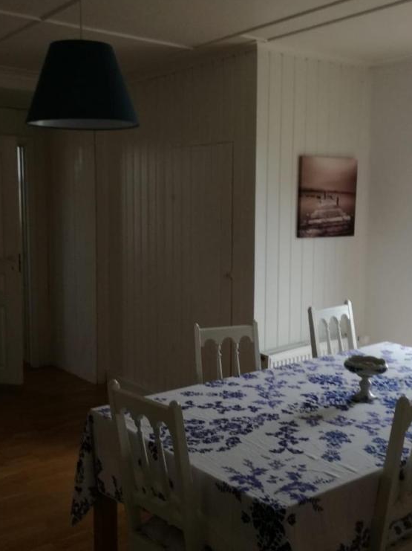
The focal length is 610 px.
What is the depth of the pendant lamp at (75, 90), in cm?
190.6
